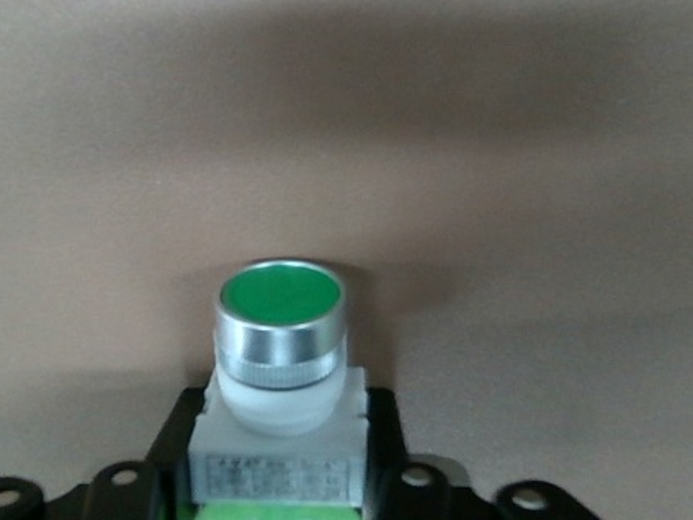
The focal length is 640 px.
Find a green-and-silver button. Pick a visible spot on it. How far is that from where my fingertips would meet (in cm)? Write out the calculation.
Where the fingertips would meet: at (285, 426), depth: about 16.4 cm
Green-and-silver button: at (277, 352), depth: about 12.0 cm
Forward = object depth - fingertip depth = 12.0 - 16.4 = -4.4 cm
Right of the fingertips: about 0.1 cm
Down from the fingertips: about -3.1 cm
Distance = sqrt(forward^2 + right^2 + down^2) = sqrt((-4.4)^2 + 0.1^2 + (-3.1)^2) = 5.4 cm
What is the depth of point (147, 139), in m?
0.133
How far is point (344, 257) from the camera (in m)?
0.140
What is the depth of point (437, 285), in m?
0.141
